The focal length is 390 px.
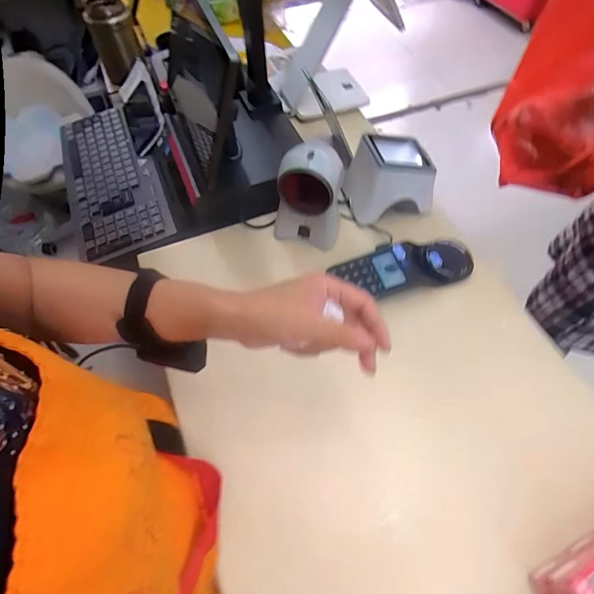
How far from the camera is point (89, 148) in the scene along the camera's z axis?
768mm

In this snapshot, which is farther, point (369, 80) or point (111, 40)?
point (369, 80)

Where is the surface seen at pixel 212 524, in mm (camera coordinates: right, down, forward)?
(-87, 232, 399)

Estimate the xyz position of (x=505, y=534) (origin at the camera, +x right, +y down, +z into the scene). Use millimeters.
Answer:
(220, 250, 412)

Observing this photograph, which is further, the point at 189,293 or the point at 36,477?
the point at 189,293

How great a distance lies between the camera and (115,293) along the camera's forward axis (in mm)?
347

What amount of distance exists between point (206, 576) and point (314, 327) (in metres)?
0.277

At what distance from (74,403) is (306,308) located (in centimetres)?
17.3

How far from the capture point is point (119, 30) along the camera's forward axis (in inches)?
31.95

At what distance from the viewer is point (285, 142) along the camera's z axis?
26.73 inches

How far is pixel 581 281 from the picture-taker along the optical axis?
0.831 meters

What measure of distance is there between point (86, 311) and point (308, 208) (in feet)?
1.082

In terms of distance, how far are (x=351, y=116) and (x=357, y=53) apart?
364 mm

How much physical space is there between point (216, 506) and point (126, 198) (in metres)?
0.526

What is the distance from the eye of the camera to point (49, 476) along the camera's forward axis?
208 mm

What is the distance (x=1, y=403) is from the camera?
8.01 inches

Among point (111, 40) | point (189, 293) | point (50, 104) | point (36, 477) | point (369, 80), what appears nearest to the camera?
point (36, 477)

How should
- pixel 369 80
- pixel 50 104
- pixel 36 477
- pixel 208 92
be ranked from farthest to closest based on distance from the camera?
1. pixel 208 92
2. pixel 50 104
3. pixel 369 80
4. pixel 36 477

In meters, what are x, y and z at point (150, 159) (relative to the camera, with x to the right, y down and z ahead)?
(-0.279, -0.262, 0.744)

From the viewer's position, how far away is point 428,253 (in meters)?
0.579

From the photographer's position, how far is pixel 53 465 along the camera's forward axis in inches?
8.36

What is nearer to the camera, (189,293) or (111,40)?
(189,293)

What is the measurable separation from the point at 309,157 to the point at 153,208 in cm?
30.7
